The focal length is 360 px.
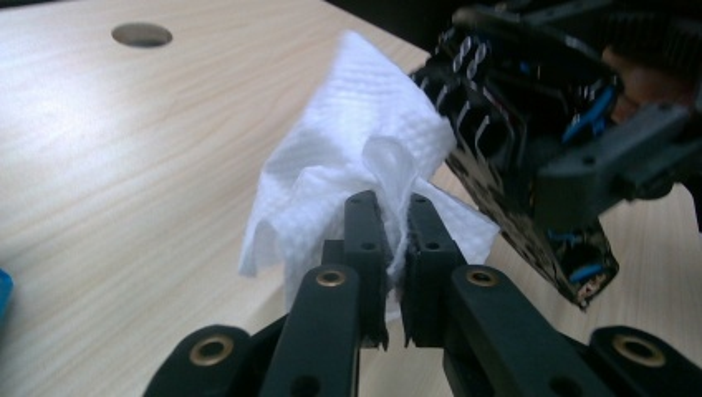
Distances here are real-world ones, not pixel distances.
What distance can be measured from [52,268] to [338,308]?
183 mm

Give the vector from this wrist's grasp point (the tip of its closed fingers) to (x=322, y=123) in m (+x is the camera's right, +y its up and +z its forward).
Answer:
(-0.019, 0.031, 0.002)

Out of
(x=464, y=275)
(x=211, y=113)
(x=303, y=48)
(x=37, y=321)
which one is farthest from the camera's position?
(x=303, y=48)

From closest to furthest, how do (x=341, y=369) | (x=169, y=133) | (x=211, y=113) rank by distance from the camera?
(x=341, y=369) < (x=169, y=133) < (x=211, y=113)

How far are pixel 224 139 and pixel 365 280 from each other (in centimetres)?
21.6

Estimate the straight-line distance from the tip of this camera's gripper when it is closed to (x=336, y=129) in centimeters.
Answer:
3.2

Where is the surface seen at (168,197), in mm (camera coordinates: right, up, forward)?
(-110, 0, 217)

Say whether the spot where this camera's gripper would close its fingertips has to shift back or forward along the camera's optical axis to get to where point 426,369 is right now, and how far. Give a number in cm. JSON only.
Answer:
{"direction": "forward", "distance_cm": 7.1}

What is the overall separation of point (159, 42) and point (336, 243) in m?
0.350

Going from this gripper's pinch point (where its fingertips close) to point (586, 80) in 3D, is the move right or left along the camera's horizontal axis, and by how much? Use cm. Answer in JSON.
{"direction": "right", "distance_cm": 4.4}

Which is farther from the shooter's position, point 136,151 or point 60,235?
point 136,151

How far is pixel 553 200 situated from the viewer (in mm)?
96

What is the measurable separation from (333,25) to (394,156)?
1.299 ft

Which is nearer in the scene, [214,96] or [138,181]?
[138,181]

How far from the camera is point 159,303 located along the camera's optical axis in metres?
0.174

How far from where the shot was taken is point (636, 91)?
0.145 m

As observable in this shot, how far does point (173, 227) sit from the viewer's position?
8.03 inches

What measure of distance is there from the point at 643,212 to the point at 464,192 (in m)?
0.183

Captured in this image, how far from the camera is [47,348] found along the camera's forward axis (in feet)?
0.498

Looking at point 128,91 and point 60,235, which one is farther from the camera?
point 128,91

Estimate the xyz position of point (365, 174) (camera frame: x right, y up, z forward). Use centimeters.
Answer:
(0.4, 0.7, 10.2)

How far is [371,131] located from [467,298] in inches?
2.49

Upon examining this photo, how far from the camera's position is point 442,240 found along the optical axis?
0.079m

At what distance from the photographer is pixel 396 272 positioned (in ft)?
0.281

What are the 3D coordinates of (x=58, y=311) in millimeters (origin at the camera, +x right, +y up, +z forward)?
(-132, -52, 162)

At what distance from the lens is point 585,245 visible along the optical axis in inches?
5.31

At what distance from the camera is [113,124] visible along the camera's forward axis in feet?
0.807
